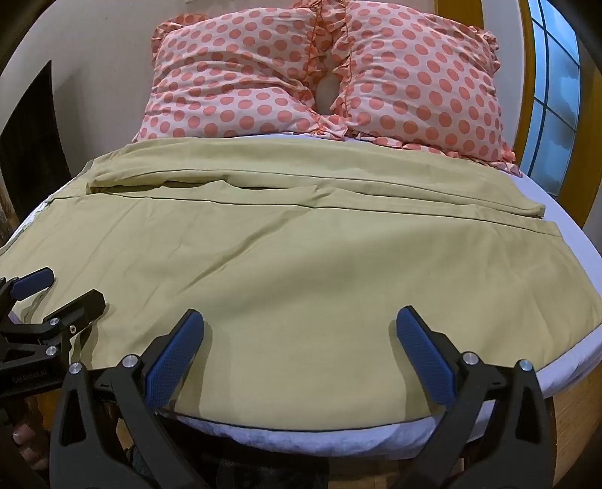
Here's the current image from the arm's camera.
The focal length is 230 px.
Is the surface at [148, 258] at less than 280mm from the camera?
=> Yes
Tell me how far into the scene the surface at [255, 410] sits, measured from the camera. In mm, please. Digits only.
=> 77
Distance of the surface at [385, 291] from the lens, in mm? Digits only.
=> 126
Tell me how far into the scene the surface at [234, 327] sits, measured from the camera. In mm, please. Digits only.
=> 109
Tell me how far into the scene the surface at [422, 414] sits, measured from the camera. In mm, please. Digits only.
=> 70
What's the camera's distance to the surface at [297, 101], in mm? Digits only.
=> 422
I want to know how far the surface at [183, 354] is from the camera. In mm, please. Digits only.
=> 81
